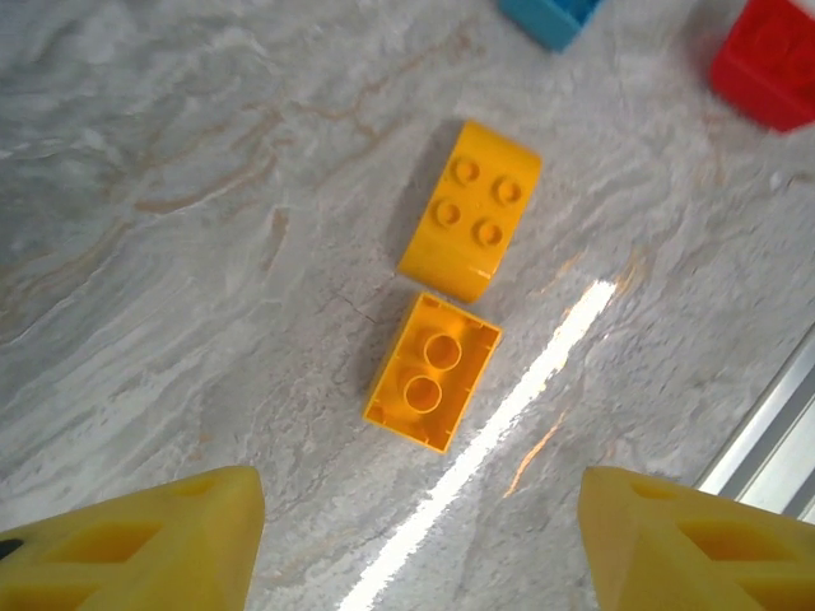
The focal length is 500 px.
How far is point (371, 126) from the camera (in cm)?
18.7
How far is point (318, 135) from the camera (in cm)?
18.5
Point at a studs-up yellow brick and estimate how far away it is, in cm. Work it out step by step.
Location: (471, 210)
Edges: (432, 194), (514, 232)
Size in the image = sqrt((514 - 432)^2 + (232 - 194)^2) = 90 px
Physical size: about 3.2 cm
Depth = focal length * physical size / size in the image = 500 * 3.2 / 90 = 17.8 cm
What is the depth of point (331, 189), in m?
0.186
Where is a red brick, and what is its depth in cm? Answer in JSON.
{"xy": [771, 57], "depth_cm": 18.1}
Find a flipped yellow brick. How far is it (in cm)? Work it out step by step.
Location: (433, 372)
Edges: (402, 434), (461, 311)
Size in the image = sqrt((461 - 402)^2 + (434 - 311)^2) = 136 px
Physical size: about 4.7 cm
Depth = focal length * physical size / size in the image = 500 * 4.7 / 136 = 17.3 cm
